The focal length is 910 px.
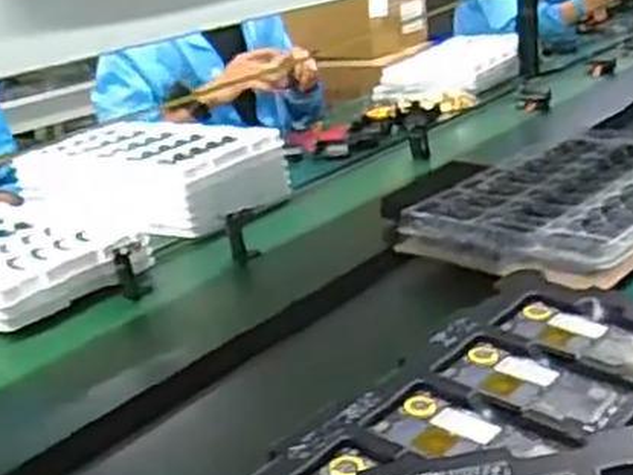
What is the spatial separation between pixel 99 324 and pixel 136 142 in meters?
0.489

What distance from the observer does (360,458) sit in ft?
1.904

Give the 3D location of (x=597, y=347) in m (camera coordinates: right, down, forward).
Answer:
(0.216, 0.085, 0.694)

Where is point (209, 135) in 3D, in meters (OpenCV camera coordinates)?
(-0.187, -0.180, 1.619)

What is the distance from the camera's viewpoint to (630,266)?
1054 mm

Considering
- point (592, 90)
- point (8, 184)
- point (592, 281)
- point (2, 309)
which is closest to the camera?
point (592, 281)

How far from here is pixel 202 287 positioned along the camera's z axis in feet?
4.444

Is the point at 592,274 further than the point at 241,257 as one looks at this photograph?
No

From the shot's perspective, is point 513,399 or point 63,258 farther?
point 63,258

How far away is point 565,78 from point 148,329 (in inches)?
57.44

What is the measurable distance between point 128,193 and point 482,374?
35.87 inches

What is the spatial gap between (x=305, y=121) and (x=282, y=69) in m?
0.240

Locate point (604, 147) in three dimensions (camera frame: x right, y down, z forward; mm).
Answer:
(470, -147, 1471)

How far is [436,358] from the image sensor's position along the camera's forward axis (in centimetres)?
69.1

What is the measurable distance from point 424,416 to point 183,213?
86.9cm

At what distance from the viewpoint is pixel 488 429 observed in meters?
0.598

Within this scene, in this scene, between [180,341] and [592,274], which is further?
[180,341]

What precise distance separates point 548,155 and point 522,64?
931mm

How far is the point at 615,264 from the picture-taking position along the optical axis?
3.437 ft

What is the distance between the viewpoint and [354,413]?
24.56 inches

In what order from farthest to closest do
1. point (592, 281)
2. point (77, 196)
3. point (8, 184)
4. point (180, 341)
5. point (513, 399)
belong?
point (8, 184), point (77, 196), point (180, 341), point (592, 281), point (513, 399)

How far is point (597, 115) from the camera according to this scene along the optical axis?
2001 millimetres

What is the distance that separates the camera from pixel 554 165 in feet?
4.605
